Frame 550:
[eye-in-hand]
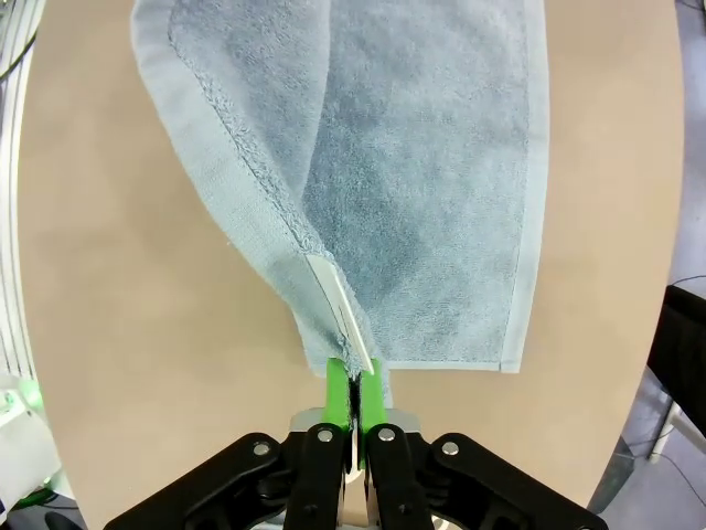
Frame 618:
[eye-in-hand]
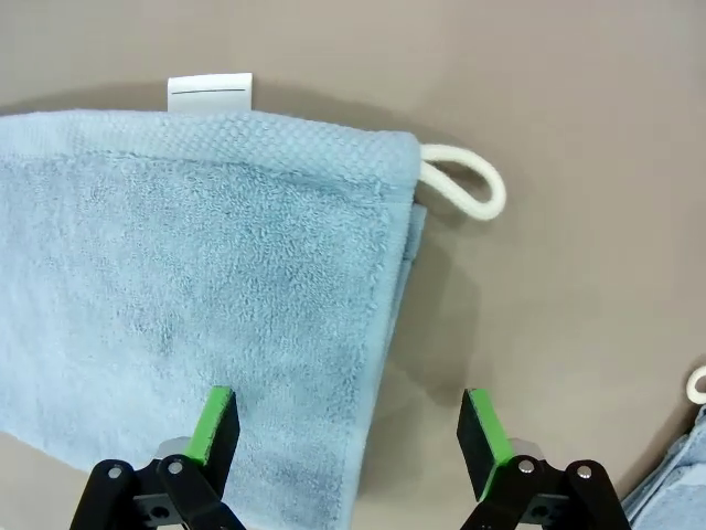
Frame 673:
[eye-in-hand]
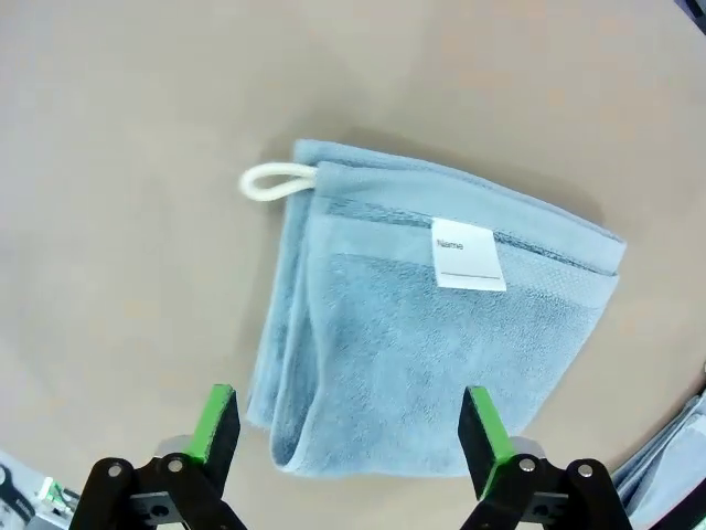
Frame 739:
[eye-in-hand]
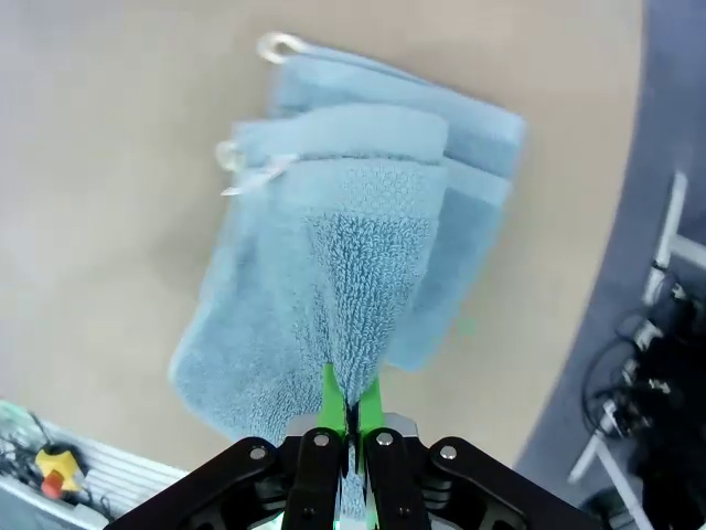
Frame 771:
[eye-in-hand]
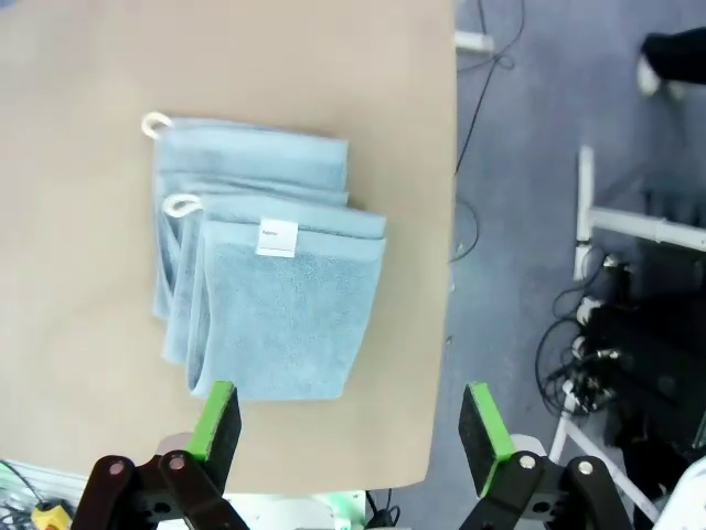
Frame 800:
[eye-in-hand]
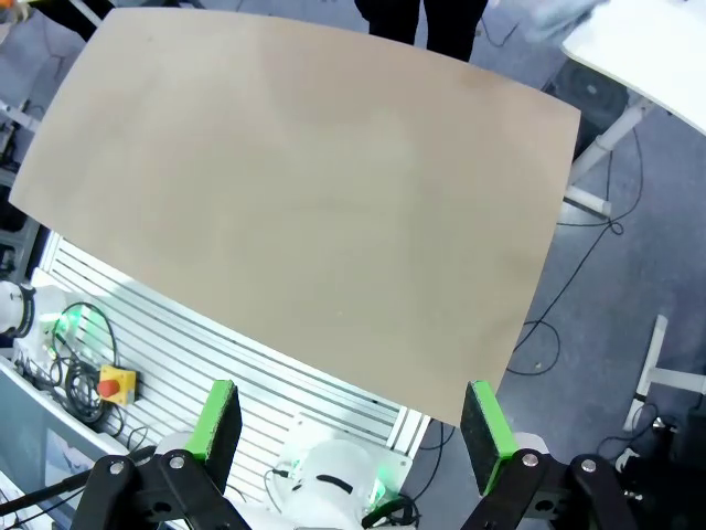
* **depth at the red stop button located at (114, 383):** 70.8 centimetres
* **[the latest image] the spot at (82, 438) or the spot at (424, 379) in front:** the spot at (424, 379)
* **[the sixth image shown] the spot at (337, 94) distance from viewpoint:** 66.8 centimetres
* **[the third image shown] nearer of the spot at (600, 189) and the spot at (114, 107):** the spot at (114, 107)
